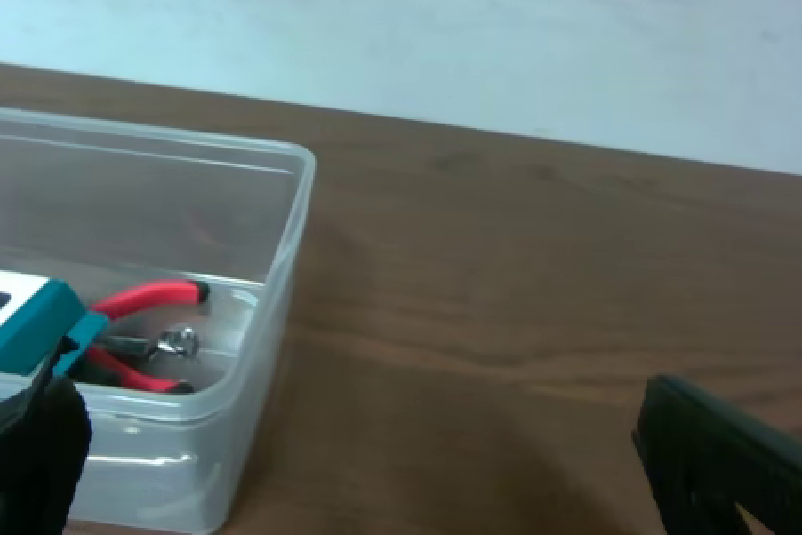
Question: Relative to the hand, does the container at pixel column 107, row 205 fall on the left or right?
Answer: left

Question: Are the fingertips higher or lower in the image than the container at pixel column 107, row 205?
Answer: lower

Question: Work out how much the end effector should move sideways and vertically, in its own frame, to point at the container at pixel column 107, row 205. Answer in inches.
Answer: 6.0 to the left, then 2.7 down

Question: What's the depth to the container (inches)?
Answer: 13.7

